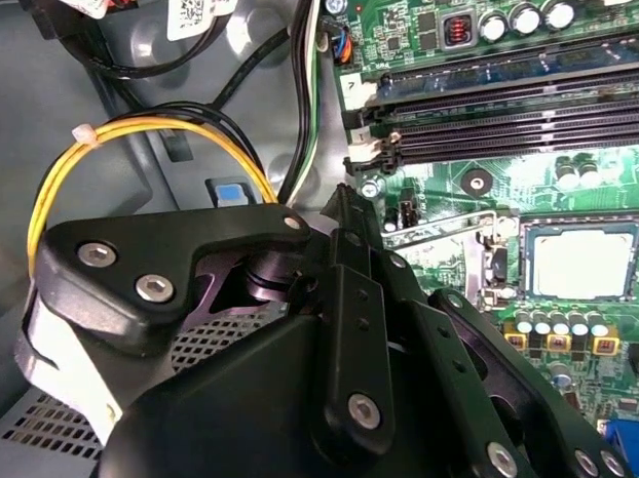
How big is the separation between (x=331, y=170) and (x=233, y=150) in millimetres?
59

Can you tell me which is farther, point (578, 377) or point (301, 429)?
point (578, 377)

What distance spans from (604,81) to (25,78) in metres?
0.20

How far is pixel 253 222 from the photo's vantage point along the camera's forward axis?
0.11m

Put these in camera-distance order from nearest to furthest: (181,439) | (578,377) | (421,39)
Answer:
(181,439)
(421,39)
(578,377)

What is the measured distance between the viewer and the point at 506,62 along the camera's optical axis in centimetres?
12.3

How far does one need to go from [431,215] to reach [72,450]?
15.2 centimetres

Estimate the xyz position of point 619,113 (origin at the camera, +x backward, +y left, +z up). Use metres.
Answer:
(-0.130, -0.097, 0.041)

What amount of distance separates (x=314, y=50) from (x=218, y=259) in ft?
0.30

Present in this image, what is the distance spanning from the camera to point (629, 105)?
0.13 metres

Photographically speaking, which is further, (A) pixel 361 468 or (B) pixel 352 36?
(B) pixel 352 36

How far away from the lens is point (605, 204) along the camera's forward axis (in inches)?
6.02

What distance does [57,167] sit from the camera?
126 mm

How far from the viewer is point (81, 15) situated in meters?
0.12

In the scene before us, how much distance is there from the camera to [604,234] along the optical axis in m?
0.15

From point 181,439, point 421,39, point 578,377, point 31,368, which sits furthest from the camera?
point 578,377

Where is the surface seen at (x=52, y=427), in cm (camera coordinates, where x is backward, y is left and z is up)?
(-12.2, 8.1, -5.7)

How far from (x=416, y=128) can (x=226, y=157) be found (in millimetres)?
98

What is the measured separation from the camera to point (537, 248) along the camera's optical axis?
165 millimetres

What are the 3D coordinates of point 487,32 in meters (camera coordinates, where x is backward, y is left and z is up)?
(-0.123, -0.051, 0.063)

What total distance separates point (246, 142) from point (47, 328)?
94 mm

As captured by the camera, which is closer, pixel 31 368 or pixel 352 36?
pixel 31 368

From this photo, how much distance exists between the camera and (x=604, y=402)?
0.21m
